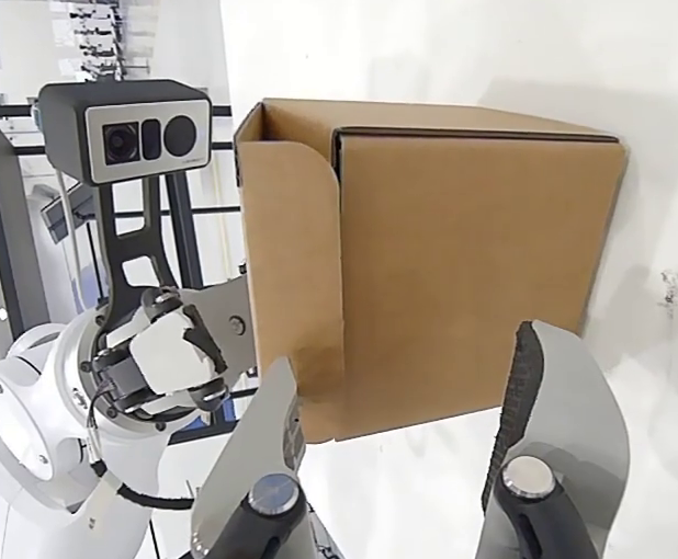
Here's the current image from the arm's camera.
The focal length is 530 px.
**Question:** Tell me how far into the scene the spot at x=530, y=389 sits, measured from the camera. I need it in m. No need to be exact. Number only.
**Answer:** 0.10

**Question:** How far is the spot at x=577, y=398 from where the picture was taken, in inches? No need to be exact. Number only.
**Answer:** 4

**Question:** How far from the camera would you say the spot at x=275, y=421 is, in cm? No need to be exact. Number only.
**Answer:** 11

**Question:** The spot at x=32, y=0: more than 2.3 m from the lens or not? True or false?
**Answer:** true

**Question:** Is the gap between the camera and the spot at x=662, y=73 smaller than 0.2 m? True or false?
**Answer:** true

